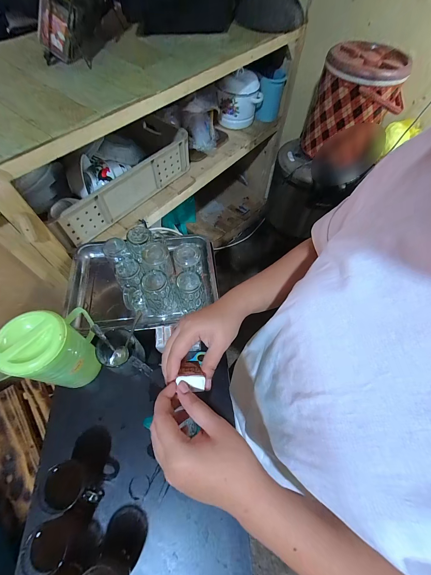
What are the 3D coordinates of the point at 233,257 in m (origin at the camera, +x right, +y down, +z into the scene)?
(0.112, -0.187, 1.521)

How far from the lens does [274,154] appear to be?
1.442m

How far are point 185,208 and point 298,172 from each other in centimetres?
68.5

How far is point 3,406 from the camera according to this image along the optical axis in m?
0.622

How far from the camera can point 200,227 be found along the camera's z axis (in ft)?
4.701

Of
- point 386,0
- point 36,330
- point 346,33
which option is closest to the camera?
point 36,330

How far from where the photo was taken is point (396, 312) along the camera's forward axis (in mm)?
180

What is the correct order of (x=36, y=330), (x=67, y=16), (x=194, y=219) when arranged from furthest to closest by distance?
(x=194, y=219) → (x=67, y=16) → (x=36, y=330)

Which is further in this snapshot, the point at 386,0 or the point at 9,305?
the point at 386,0

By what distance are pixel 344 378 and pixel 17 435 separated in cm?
76.5

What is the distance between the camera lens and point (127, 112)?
0.597 meters

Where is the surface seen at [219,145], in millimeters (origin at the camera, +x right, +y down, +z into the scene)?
(18, -608, 1041)

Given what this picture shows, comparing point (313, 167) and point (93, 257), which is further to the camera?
point (313, 167)

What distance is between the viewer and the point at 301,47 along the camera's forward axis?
107.3 centimetres

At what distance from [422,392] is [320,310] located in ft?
0.302

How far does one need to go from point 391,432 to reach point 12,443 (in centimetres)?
79.1

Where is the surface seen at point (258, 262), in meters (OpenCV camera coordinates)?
(0.271, -0.156, 1.537)

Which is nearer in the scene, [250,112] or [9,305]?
[9,305]

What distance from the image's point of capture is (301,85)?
1165mm

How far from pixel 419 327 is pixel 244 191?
1.537 m

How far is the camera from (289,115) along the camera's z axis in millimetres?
1272

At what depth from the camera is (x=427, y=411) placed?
15.4cm

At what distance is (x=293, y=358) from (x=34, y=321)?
415mm
